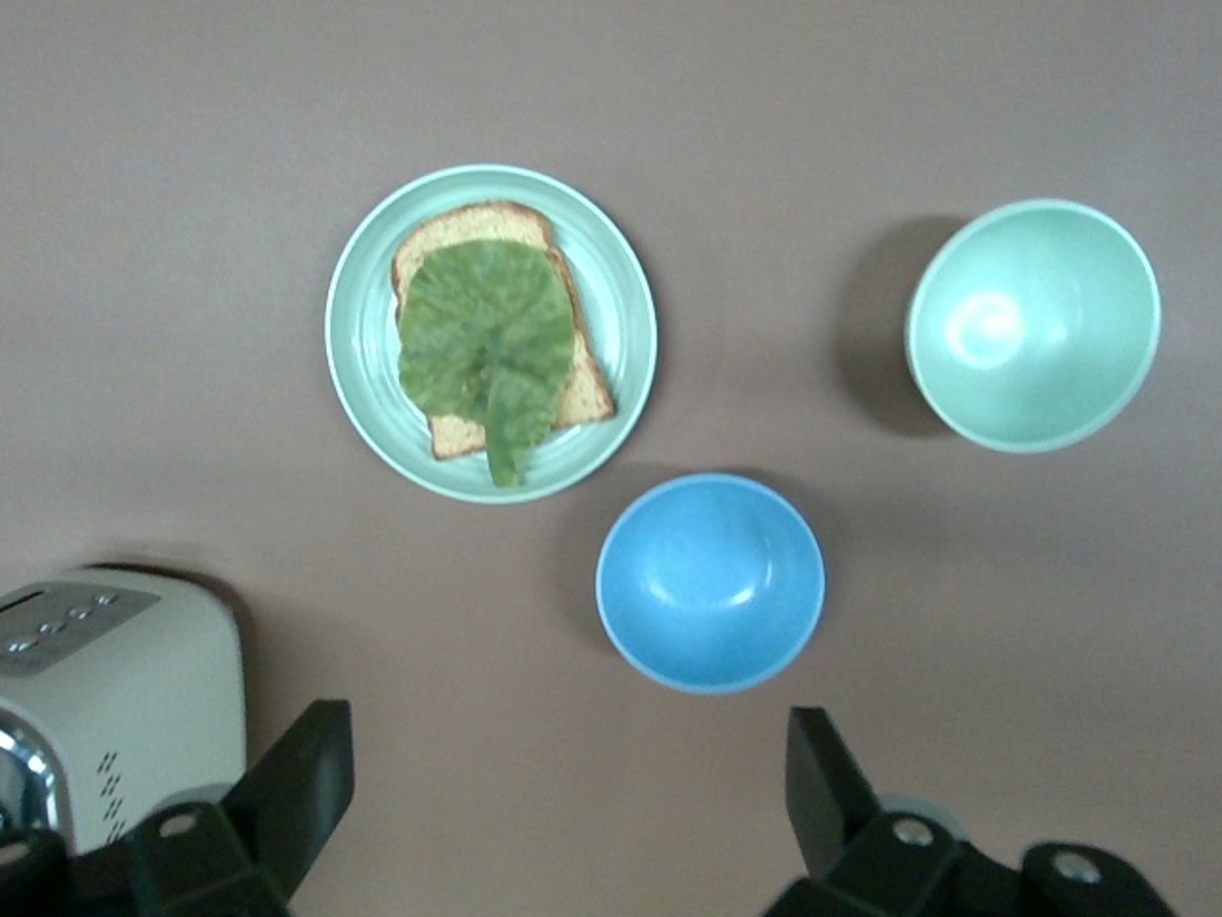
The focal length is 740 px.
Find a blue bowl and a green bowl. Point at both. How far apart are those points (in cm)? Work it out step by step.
Blue bowl: at (711, 564), depth ≈ 48.1 cm
Green bowl: at (1033, 316), depth ≈ 43.6 cm
Offset in the image plane ≈ 24.1 cm
Depth offset = 48.1 − 43.6 = 4.5 cm
Distance = √(offset in the image plane² + depth offset²) = √(24.1² + 4.5²) = 24.5 cm
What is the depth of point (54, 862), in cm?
9.8
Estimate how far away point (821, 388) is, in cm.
46.5
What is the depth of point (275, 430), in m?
0.481
